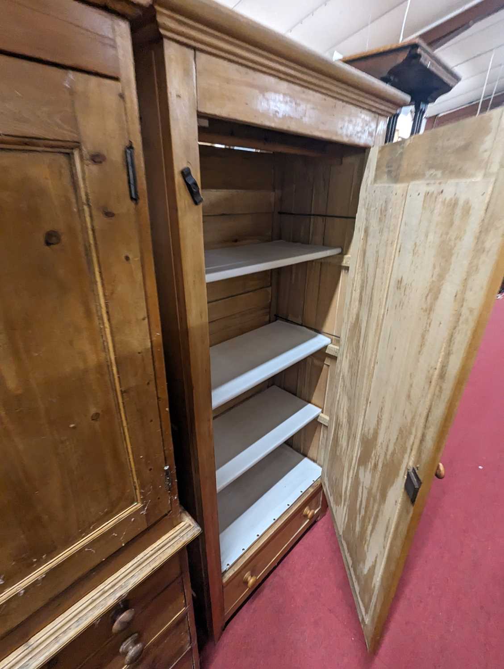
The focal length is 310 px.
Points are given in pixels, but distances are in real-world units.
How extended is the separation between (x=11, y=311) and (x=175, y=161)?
382 mm

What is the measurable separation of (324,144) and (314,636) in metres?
1.89

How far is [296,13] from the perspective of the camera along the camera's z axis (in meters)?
1.26

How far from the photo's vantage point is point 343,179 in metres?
1.13

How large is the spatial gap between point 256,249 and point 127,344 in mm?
766

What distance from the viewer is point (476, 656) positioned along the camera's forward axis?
116cm

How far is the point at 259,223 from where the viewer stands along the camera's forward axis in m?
1.31

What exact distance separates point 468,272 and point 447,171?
0.80 feet

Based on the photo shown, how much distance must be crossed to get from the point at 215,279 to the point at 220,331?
1.87 feet

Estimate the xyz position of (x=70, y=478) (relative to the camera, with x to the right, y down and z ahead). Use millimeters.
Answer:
(-320, 255, 543)

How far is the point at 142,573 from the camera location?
2.24 feet

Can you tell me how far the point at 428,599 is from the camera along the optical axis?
1333 millimetres

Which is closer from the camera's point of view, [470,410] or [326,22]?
[326,22]

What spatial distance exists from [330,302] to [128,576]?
3.60ft

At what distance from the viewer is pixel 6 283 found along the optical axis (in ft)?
1.33

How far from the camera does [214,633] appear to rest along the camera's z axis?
1.15 m

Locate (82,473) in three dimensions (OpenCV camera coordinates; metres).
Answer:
(-0.31, 0.25, 0.56)

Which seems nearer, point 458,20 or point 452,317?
point 452,317

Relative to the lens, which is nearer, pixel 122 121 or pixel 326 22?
pixel 122 121

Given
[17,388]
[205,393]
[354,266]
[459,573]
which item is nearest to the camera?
[17,388]

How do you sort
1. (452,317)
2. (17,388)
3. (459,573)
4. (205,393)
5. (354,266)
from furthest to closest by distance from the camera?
(459,573), (354,266), (205,393), (452,317), (17,388)

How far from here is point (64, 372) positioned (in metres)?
0.49

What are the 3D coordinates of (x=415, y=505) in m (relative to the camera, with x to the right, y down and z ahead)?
(0.42, 0.44, 0.78)
